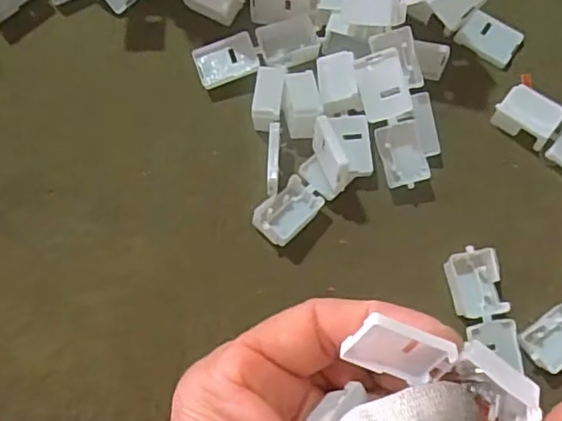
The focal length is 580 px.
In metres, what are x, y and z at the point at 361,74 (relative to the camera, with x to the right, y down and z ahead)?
(0.034, -0.057, 0.242)

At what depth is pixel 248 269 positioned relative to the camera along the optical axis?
0.240m

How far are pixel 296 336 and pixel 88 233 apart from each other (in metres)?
0.115

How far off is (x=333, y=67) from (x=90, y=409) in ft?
0.558

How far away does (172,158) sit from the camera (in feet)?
0.834

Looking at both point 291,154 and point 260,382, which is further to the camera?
point 291,154

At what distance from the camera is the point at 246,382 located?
0.168 metres

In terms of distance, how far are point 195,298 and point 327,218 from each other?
64 mm

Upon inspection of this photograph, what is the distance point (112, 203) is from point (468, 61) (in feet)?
0.567

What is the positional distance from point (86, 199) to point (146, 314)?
57 millimetres

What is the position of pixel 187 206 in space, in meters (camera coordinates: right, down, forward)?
(-0.040, -0.002, 0.248)

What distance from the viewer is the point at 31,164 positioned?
0.838 feet

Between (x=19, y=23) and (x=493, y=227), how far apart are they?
0.771 feet

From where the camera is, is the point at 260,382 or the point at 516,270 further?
the point at 516,270

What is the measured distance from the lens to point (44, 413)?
0.224 meters

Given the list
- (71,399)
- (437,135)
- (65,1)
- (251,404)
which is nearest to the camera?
(251,404)

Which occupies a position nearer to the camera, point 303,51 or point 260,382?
point 260,382

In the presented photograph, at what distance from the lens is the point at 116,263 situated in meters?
0.242

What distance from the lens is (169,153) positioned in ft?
0.837

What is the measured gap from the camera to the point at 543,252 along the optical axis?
0.244 metres

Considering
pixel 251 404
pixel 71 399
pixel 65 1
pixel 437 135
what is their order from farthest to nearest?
pixel 65 1 → pixel 437 135 → pixel 71 399 → pixel 251 404

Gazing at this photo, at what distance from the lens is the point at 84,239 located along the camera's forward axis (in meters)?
0.246

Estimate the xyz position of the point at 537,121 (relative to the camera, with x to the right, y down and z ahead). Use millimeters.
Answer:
(108, -37, 245)
